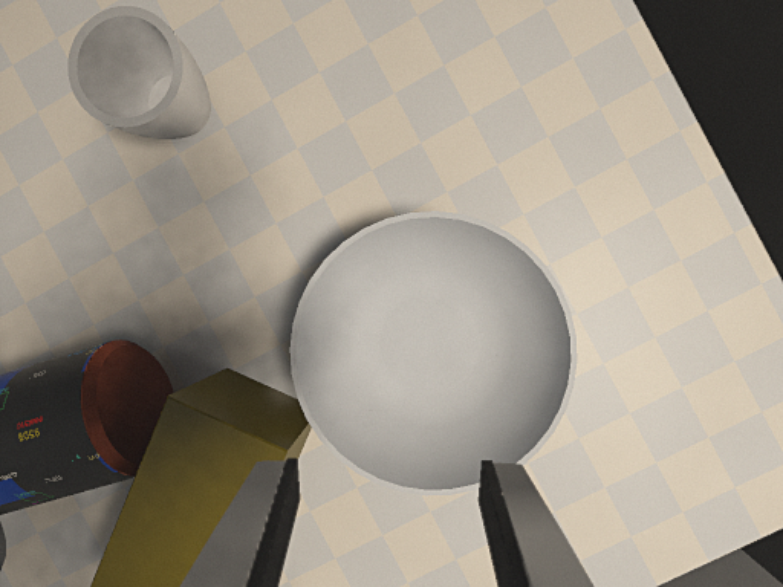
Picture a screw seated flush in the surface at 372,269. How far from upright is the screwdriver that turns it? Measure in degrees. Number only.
47
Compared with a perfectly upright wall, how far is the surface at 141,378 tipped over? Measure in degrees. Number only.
0
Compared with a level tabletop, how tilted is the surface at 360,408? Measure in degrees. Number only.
46
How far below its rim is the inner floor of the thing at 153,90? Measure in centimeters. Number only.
4.8
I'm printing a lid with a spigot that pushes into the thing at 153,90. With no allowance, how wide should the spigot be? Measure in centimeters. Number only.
4.9
